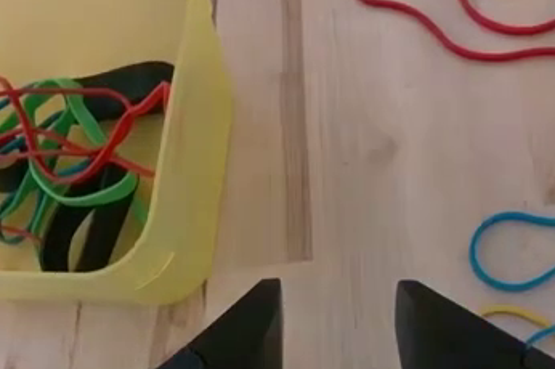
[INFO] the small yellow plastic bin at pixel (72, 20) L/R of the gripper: left
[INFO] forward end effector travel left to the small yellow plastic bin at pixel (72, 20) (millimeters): 139
